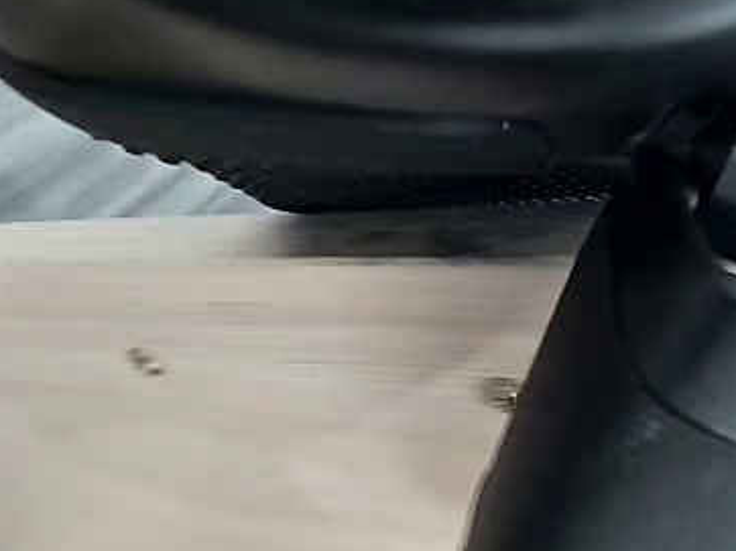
How far back from the surface at (41, 88) is the surface at (204, 324) along the optical axis (mm)? A rough figure will do. Reply in plain English.
=> Subtracting the depth of the surface at (41, 88) from that of the surface at (204, 324) gives 88 millimeters.
which one is more distant the surface at (334, 350) or the surface at (491, 261)
Reply in plain English.
=> Of the surface at (334, 350) and the surface at (491, 261), the one sitting further away is the surface at (334, 350).
Give an estimate of the distance between the surface at (629, 456) and the surface at (334, 350). Answer in mm. A rough figure will do. Reply in plain English.
=> The surface at (334, 350) lies at a distance from the surface at (629, 456) of about 90 millimeters.
How far is the surface at (629, 456) from where the picture was taken (mm)? A rough figure will do. Reply in plain English.
=> Measured from the camera, the surface at (629, 456) is 56 millimeters away.
Nearer to camera: the surface at (419, 399), or the surface at (623, 188)? Reply in plain English.
=> Of the surface at (623, 188) and the surface at (419, 399), the one nearer the lens is the surface at (623, 188).
The surface at (623, 188) is how far from the surface at (419, 399) (mm)? A rough figure will do. Reply in plain English.
=> The segment joining the surface at (419, 399) and the surface at (623, 188) has a length of 85 millimeters.
Give me the direct distance from the surface at (491, 261) to the surface at (204, 324). Answer in mm. A rough figure will do. Reply in plain English.
=> The surface at (491, 261) and the surface at (204, 324) are 81 millimeters apart.
